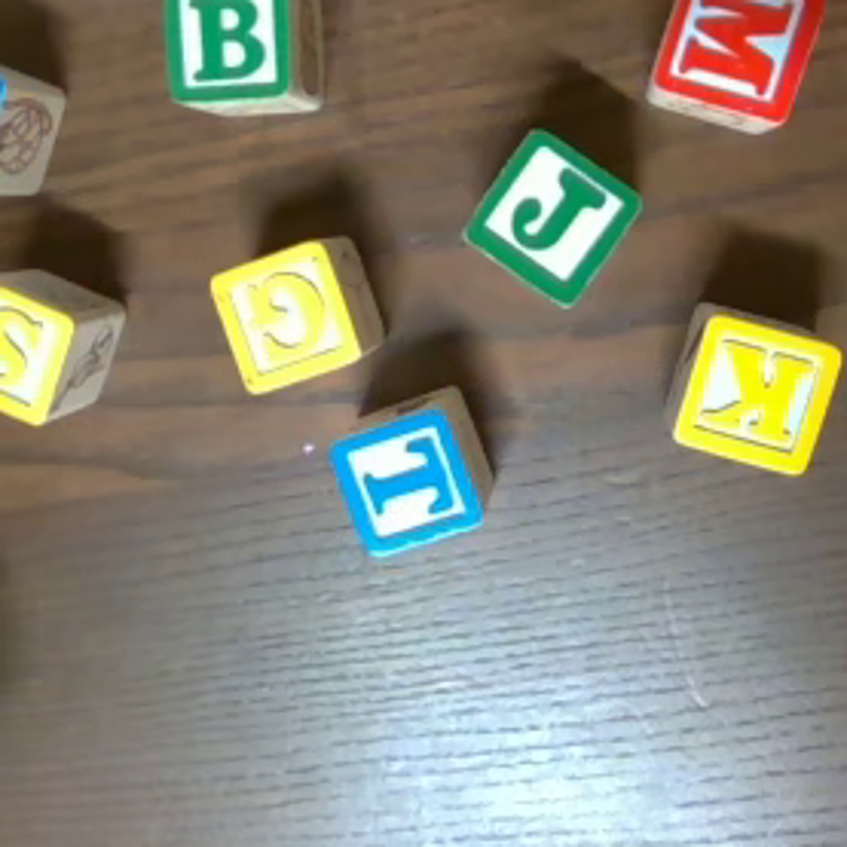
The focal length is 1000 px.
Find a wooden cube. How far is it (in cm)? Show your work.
Location: (38, 337)
Edge pixels: (11, 414), (56, 277)
Apparent span = sqrt((56 - 11)^2 + (414 - 277)^2) = 144 px
Actual span: about 3.7 cm
Distance = focal length * actual span / apparent span = 1000 * 3.7 / 144 = 25.7 cm
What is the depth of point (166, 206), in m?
0.27
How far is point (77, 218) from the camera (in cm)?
27.4
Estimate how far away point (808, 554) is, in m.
0.25
